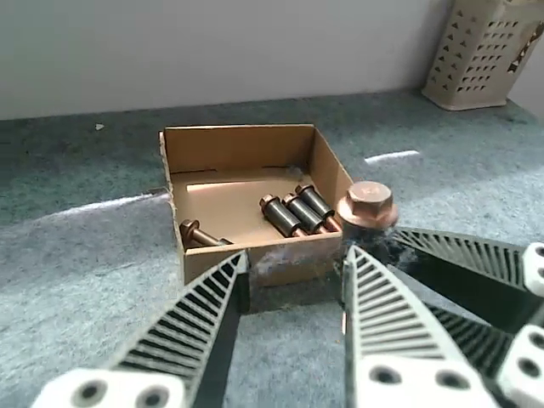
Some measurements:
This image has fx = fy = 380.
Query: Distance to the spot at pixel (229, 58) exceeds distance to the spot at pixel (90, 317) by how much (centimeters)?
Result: 21.1 cm
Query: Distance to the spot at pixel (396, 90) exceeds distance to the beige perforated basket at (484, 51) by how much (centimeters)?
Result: 8.8 cm
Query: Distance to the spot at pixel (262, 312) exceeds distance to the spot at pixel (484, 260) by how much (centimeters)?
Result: 14.0 cm
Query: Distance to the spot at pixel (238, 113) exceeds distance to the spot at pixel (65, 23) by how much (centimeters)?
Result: 12.0 cm
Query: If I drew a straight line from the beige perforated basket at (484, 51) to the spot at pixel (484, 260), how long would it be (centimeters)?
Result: 51.2 cm
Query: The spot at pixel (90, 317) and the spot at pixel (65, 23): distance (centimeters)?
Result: 29.1 cm
